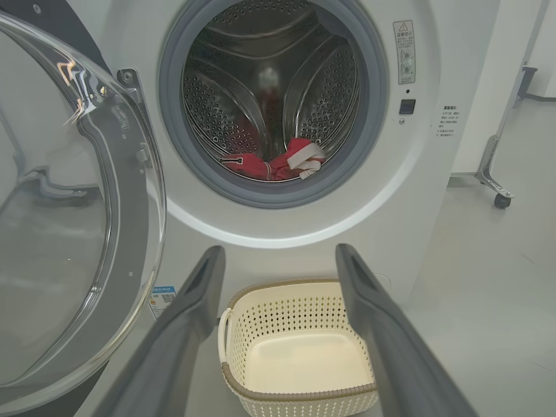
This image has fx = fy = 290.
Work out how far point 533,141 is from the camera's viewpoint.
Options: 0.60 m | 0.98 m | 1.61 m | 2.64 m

1.61 m

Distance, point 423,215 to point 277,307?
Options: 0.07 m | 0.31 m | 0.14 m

0.31 m

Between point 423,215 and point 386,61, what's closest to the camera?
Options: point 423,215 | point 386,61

point 386,61

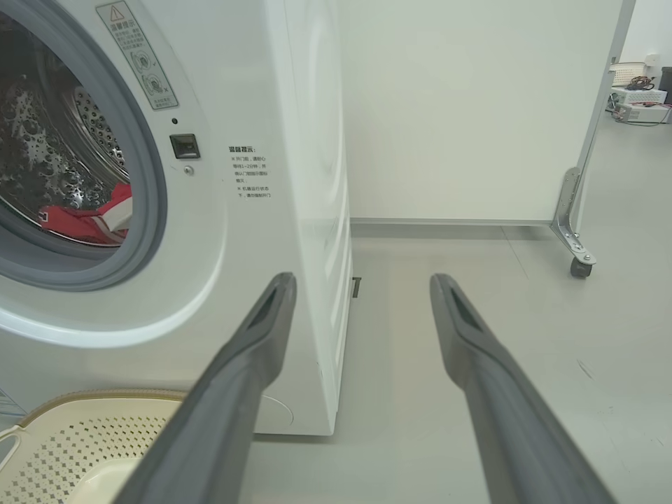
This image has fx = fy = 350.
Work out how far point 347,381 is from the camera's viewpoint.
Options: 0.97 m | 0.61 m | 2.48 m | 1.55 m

0.61 m

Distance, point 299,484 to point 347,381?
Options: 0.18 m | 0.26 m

0.18 m

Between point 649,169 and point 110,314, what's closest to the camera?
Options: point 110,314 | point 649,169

point 110,314

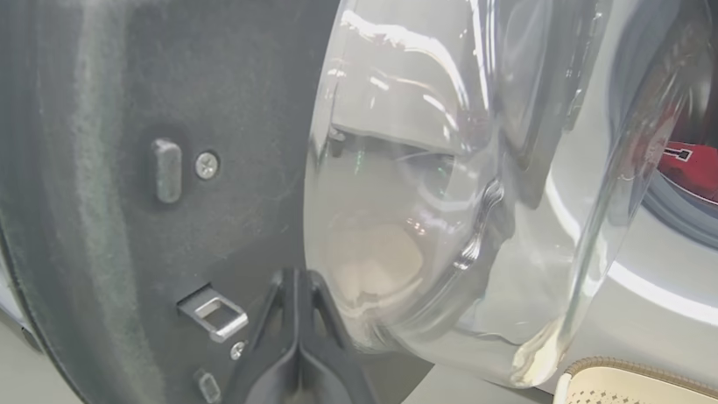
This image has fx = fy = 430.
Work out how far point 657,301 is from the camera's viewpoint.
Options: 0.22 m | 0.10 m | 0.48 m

0.48 m

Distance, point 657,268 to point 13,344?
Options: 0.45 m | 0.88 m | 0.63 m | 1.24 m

0.88 m

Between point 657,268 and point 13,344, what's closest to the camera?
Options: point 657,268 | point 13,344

point 657,268

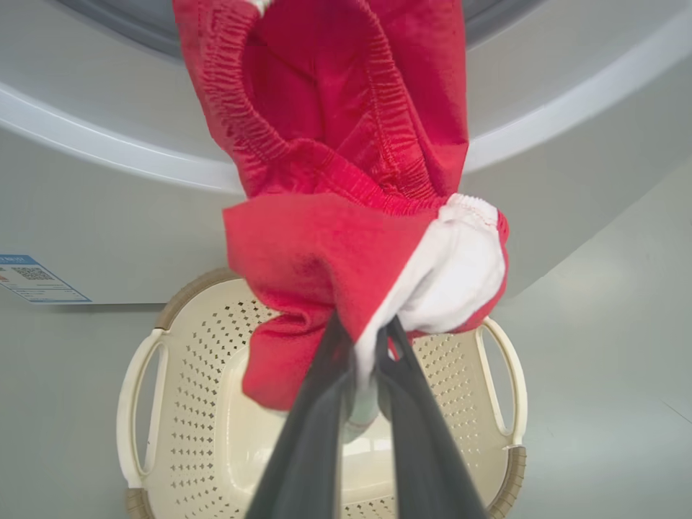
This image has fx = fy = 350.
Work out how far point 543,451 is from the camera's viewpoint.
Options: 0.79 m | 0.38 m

0.38 m

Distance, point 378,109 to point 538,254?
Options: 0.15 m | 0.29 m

0.29 m

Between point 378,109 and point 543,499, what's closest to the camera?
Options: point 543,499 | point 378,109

point 378,109

